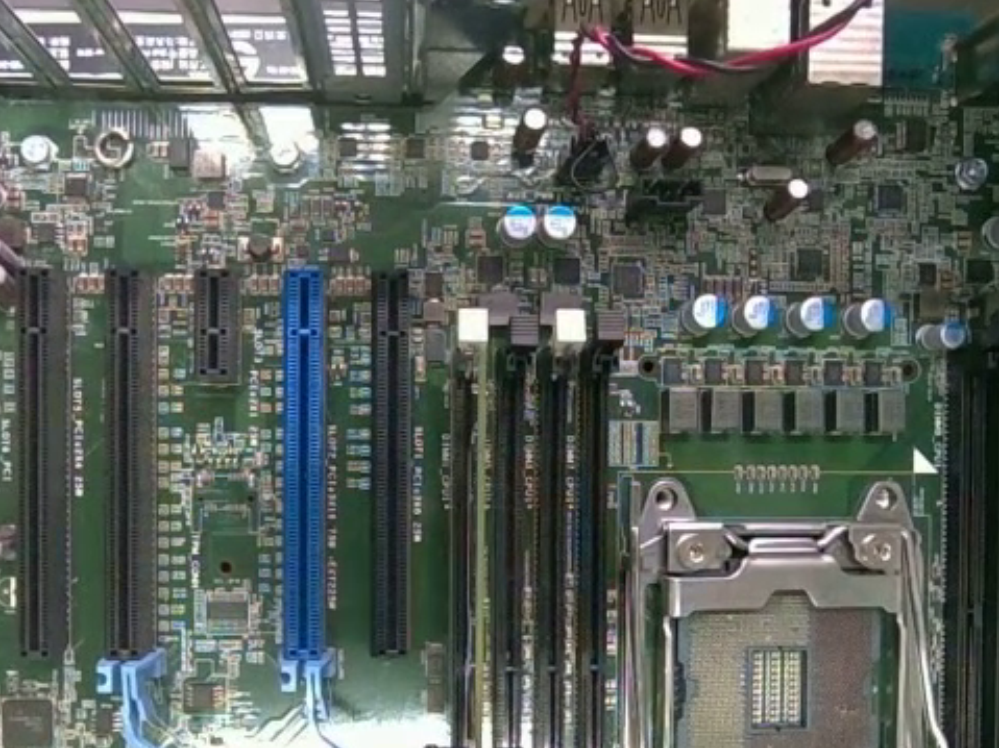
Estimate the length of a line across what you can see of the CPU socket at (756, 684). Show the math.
Physical size ~ 7.8 cm
Opposite edges: (622, 684), (931, 684)
Size in the image = 931 - 622 = 309 px
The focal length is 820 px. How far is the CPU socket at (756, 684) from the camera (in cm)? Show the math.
Depth = focal length * physical size / size in the image = 820 * 7.8 / 309 = 20.7 cm
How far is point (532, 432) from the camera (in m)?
0.200
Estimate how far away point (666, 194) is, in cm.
20.1
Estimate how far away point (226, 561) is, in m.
0.199
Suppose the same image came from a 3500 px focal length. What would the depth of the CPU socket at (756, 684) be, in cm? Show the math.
Depth = focal length * physical size / size in the image = 3500 * 7.8 / 309 = 88.3 cm
